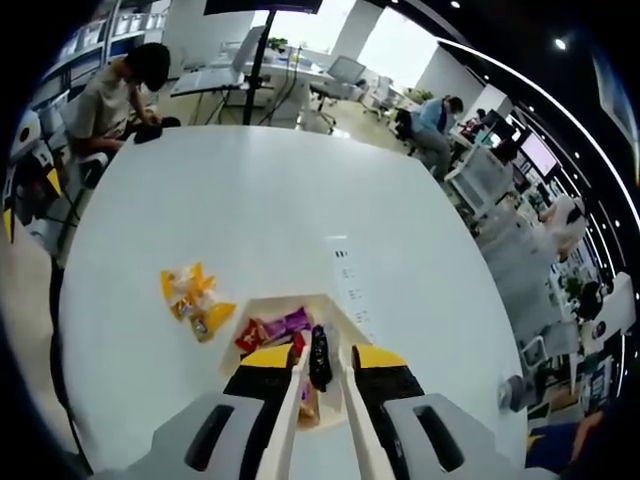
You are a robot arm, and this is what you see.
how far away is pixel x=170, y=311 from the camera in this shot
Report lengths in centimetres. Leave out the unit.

24.2

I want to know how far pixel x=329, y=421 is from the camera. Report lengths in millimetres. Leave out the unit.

213

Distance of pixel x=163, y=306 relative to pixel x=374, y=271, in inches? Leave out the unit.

15.0

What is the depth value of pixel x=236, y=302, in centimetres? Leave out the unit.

29.1

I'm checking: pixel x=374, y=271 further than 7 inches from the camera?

yes

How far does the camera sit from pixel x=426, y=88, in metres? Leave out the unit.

3.551

